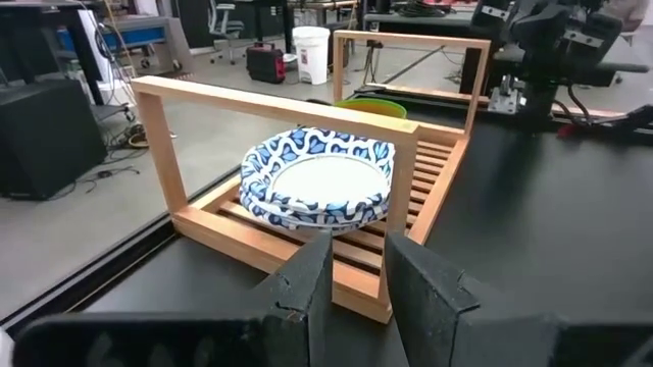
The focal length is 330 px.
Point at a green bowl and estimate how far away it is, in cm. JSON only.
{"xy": [386, 106], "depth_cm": 53.1}
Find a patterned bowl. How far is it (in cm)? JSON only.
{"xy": [316, 171], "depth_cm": 42.1}
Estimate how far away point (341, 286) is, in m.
0.277
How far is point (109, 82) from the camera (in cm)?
315.0
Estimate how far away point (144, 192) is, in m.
2.057
